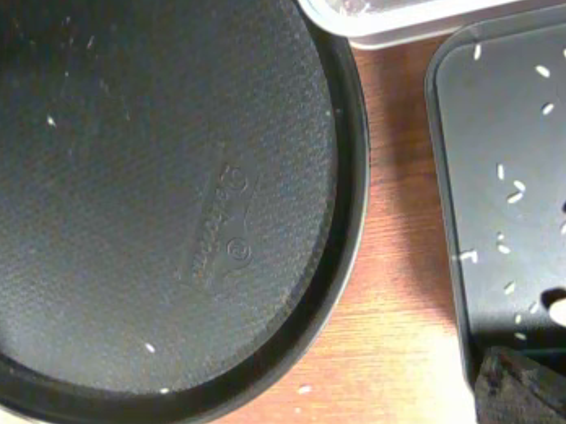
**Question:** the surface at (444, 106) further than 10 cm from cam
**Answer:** Yes.

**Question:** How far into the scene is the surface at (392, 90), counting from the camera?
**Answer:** About 27.3 cm.

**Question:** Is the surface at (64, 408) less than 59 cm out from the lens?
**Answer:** Yes.

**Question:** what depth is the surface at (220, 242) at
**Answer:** About 30.8 cm.

